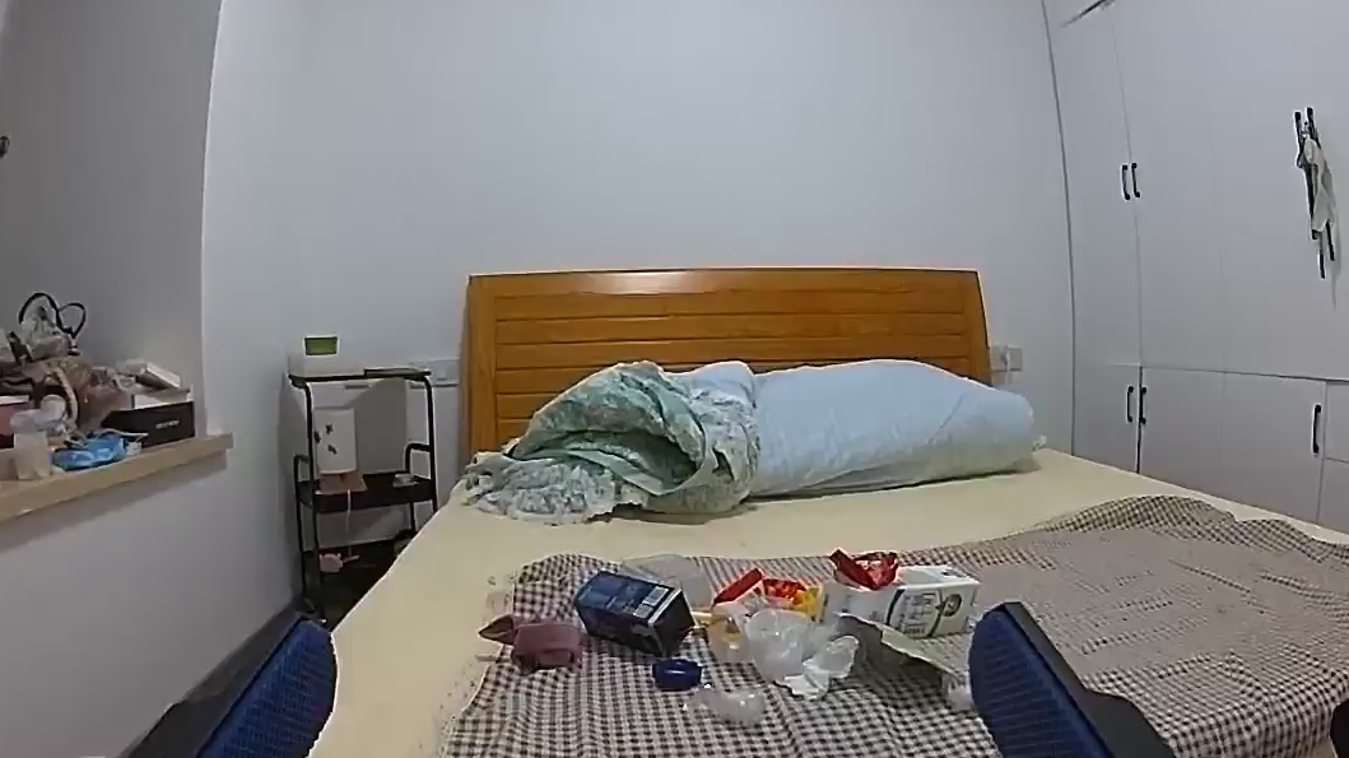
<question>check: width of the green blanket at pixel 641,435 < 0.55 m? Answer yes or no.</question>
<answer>Yes</answer>
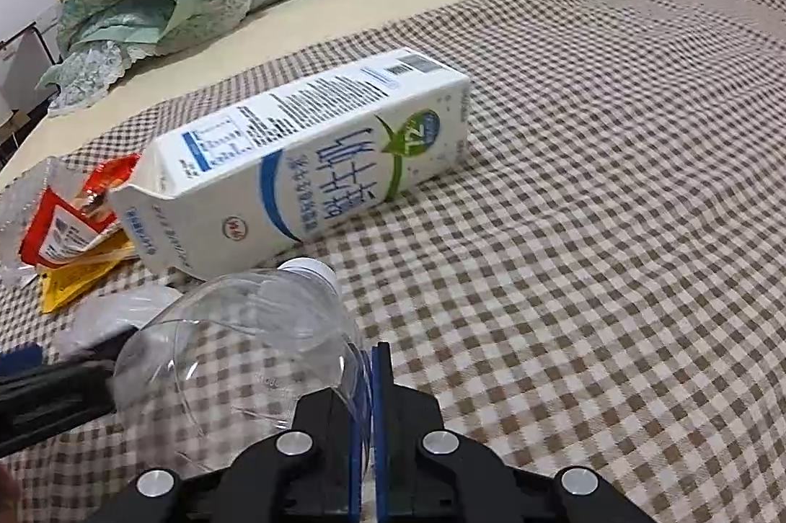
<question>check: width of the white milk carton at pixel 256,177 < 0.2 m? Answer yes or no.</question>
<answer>Yes</answer>
